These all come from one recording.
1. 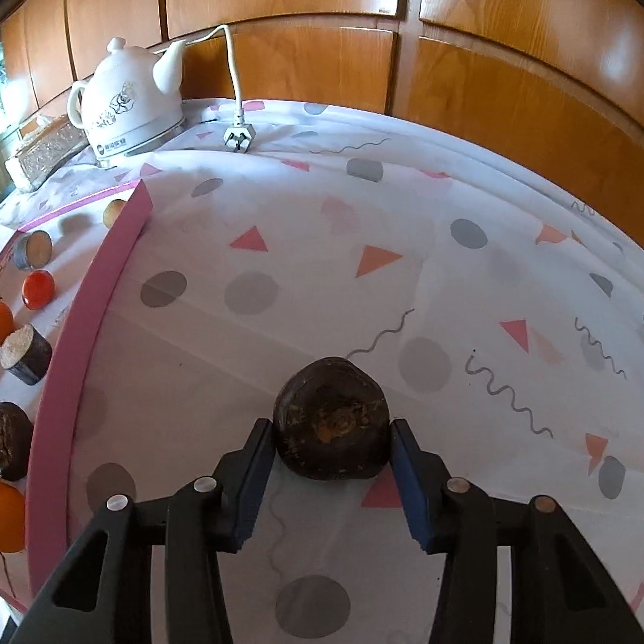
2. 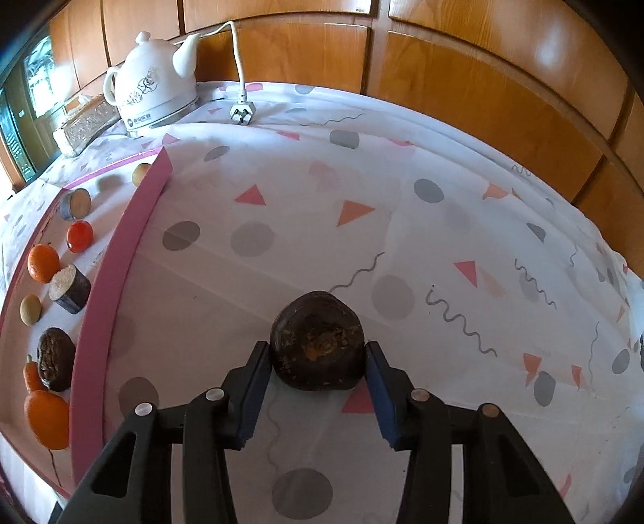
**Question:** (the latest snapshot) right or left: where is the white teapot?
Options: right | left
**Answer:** left

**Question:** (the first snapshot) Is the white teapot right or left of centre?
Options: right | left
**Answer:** left

